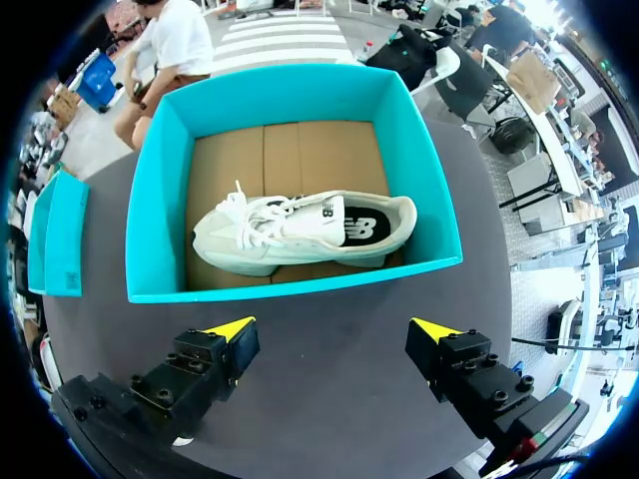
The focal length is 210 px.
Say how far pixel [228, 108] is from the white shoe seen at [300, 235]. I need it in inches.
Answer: 10.3 inches
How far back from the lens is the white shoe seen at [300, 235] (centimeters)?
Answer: 21.2 centimeters
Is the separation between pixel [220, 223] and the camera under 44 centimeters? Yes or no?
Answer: yes
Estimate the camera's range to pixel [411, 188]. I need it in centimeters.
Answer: 27.9 centimeters
